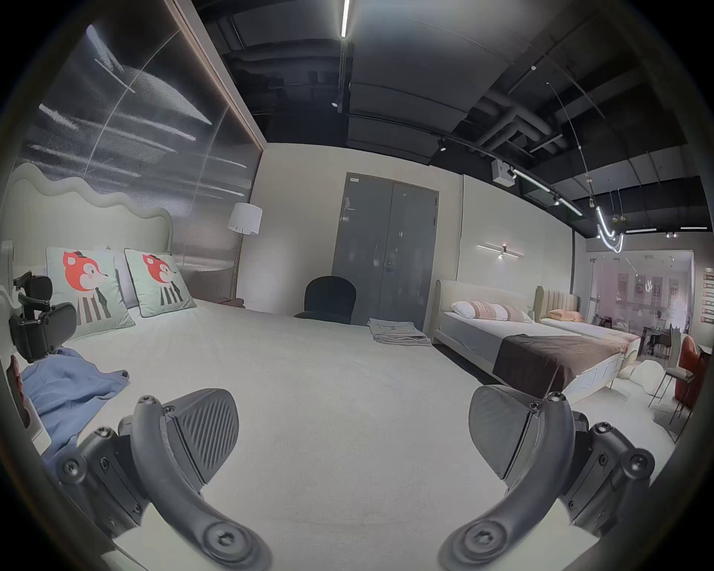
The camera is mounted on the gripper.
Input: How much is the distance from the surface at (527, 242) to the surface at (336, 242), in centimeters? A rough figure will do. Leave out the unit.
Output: 353
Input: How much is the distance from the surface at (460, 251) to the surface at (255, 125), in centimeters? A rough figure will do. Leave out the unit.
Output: 351
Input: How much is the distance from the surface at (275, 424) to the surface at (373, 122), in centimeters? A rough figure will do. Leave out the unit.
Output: 294
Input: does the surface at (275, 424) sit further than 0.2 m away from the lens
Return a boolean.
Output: true
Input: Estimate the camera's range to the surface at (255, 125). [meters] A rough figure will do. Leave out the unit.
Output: 2.10
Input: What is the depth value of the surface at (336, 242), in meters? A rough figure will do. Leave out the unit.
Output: 2.83
